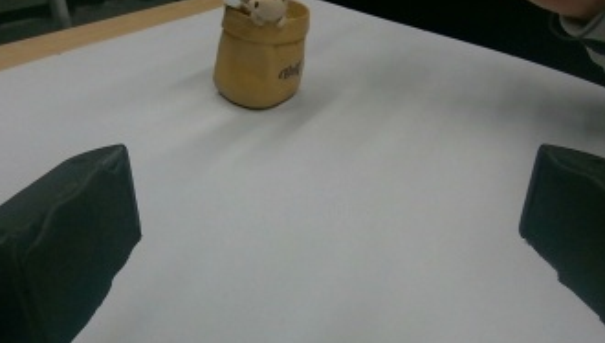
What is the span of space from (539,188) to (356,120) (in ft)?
0.952

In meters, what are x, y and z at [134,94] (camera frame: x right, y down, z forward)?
(-0.149, -0.068, 0.352)

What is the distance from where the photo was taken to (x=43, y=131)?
0.967ft

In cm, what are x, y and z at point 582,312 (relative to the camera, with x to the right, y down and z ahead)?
(16.0, 8.1, 22.5)

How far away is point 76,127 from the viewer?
0.303 metres

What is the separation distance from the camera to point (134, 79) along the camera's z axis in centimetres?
37.3

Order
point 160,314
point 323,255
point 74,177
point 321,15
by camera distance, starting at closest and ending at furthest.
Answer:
point 74,177
point 160,314
point 323,255
point 321,15

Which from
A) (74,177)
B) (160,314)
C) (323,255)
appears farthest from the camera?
(323,255)

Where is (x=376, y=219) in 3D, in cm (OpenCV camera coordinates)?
(4.9, 3.2, 26.6)

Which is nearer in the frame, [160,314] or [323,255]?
[160,314]

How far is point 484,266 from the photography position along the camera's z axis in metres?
0.243

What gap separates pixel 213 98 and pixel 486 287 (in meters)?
0.267

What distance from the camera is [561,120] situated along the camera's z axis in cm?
42.2

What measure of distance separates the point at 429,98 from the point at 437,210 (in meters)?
0.179

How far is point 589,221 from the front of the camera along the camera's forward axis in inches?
2.71

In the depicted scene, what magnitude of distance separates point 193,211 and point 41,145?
129 mm

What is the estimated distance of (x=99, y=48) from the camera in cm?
41.3

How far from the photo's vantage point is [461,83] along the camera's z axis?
0.463 m

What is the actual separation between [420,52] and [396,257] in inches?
14.47

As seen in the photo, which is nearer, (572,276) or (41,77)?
(572,276)

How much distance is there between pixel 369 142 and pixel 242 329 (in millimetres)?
198

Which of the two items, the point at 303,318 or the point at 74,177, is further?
the point at 303,318

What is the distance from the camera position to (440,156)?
0.335 meters
